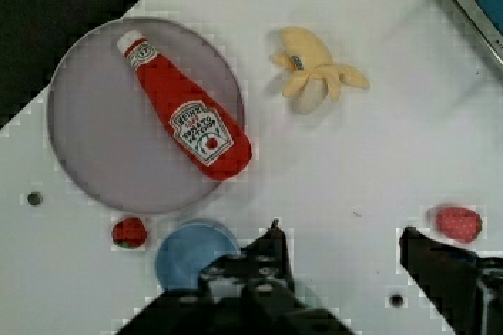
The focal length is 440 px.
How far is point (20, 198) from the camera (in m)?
0.57
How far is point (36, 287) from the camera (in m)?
0.57
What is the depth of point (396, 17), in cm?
58.5
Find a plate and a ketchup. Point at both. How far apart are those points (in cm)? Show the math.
Plate: at (86, 143), depth ≈ 55.5 cm
Ketchup: at (187, 121), depth ≈ 51.1 cm
Difference in the image plane ≈ 13.6 cm
Depth difference = 55.5 − 51.1 = 4.4 cm
Total distance = √(difference in the image plane² + depth difference²) = √(13.6² + 4.4²) = 14.3 cm
